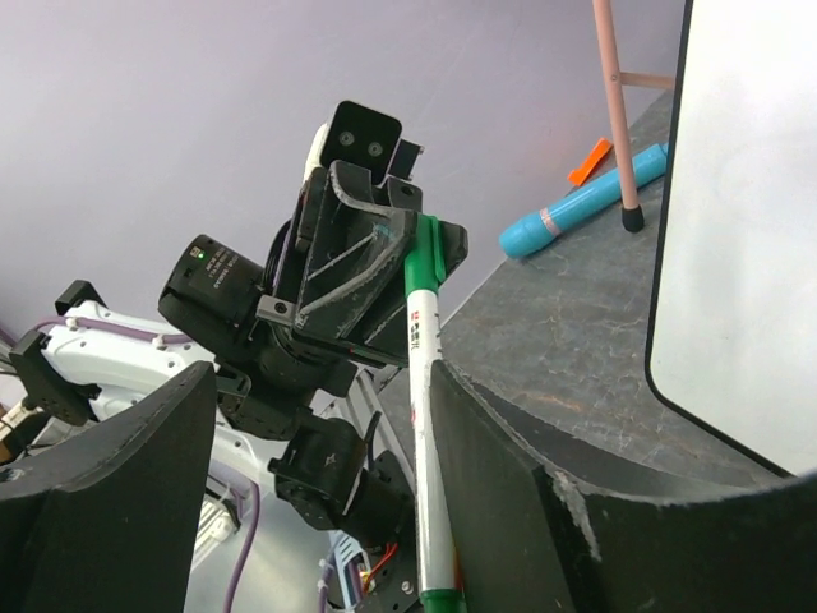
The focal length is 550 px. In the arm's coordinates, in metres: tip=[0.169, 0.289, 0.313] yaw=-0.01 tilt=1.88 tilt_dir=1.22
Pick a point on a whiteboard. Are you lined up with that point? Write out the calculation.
Whiteboard: pixel (762, 316)
Spot straight below the gripper: below the picture
Gap right in the picture: about 0.131 m
Gap up in the picture: about 0.151 m
Picture right, in the arm's axes = (cos(yaw), sin(yaw)) = (cos(-0.01), sin(-0.01)) = (1.000, -0.010)
Picture up, in the arm's axes = (-sin(yaw), cos(yaw)) = (0.010, 1.000)
Move = gap right * picture right + gap up * picture up = 0.131 * (1.000, -0.010) + 0.151 * (0.010, 1.000) = (0.133, 0.150) m
New position = tip + move = (0.169, 0.289) + (0.133, 0.150) = (0.302, 0.439) m
Length of the move = sqrt(0.133^2 + 0.150^2) = 0.200 m
Lined up (within 0.02 m)? 0.200 >= 0.02, so no
